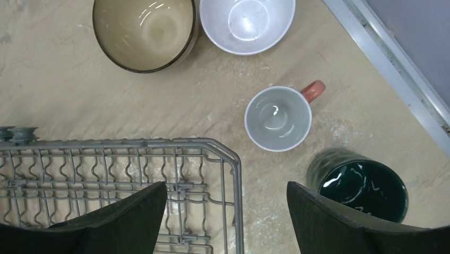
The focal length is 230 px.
### Suppose another picture is butted against this photo's right edge. Is the dark teal mug nearer that shared border than the opposite edge?
Yes

### Suppose someone pokes the dark teal mug so it slides left in the picture; does it go away from the centre or toward the centre of the frame?
Toward the centre

